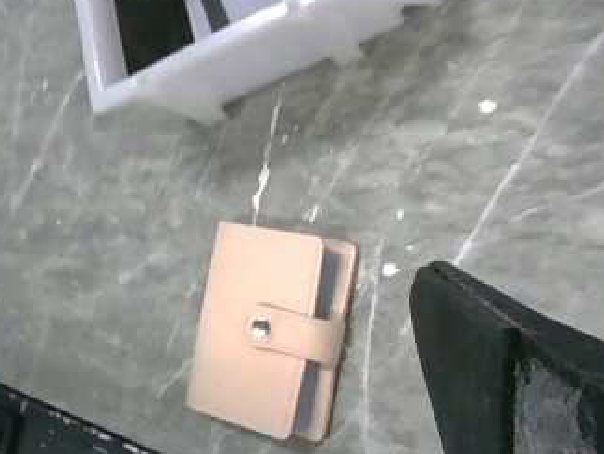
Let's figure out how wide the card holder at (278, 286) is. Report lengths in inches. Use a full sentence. From the image, the width of the card holder at (278, 286) is estimated at 3.1in.
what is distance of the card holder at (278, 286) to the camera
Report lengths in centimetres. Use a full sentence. The camera sees the card holder at (278, 286) at a depth of 38.3cm.
